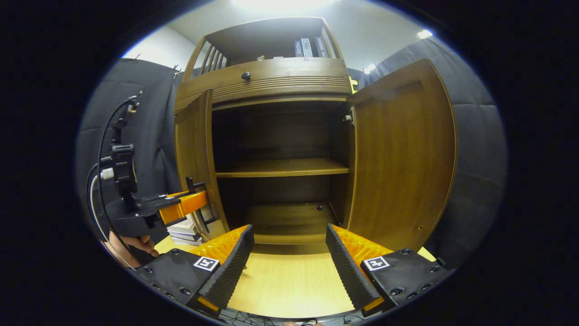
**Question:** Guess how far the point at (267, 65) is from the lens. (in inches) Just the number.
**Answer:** 12.6

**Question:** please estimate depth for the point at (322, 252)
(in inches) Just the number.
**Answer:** 20.0

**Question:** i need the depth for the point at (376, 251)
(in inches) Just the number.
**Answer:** 3.1

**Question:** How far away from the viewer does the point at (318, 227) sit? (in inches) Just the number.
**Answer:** 22.2

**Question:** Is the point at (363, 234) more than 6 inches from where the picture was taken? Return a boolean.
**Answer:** true

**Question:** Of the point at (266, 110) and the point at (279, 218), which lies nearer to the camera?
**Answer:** point at (266, 110)

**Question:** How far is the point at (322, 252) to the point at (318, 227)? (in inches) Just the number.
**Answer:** 5.3

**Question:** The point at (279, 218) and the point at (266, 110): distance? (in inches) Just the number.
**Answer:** 21.3

